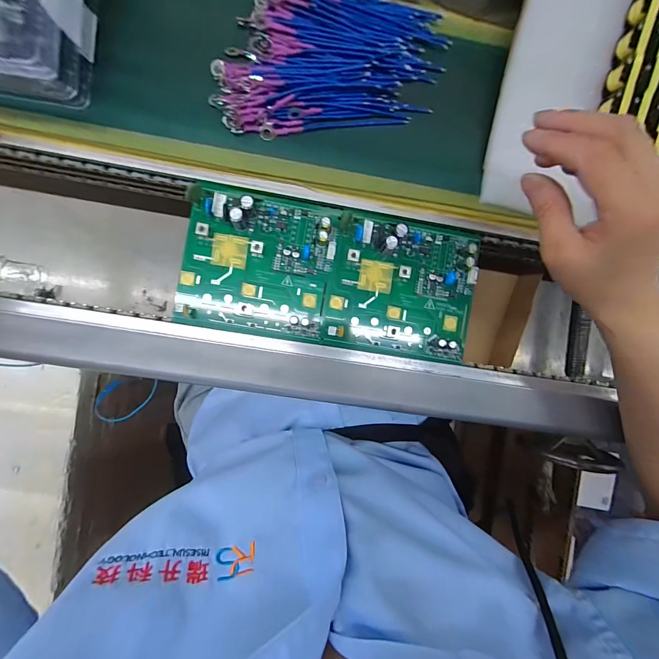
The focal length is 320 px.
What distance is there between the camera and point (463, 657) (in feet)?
0.42

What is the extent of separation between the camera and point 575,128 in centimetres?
18.7

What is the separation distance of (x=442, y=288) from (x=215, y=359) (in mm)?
211

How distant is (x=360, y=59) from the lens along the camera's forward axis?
0.918 feet

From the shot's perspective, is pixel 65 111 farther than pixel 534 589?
Yes

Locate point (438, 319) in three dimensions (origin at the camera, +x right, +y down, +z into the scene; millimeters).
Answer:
(100, -9, 295)

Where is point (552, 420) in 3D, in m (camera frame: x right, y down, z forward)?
(0.201, 0.082, 0.289)

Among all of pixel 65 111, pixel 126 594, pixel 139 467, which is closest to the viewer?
pixel 126 594

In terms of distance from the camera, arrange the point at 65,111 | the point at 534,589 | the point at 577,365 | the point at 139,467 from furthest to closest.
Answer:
the point at 139,467 → the point at 577,365 → the point at 65,111 → the point at 534,589

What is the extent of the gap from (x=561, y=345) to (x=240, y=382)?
400mm

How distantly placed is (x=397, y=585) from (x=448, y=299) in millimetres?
219

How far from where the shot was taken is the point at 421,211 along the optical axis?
0.29 metres

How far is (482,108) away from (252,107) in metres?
0.21

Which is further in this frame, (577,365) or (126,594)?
(577,365)

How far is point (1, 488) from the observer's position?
1.579 ft

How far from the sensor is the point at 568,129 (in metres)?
0.19

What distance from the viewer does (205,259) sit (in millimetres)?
281

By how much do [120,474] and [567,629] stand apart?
66.8cm

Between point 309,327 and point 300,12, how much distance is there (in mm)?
270

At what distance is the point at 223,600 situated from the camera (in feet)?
0.57

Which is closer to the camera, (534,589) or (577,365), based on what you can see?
(534,589)

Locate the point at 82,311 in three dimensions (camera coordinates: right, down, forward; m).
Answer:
(-0.208, -0.015, 0.272)

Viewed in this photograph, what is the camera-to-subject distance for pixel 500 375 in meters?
0.29
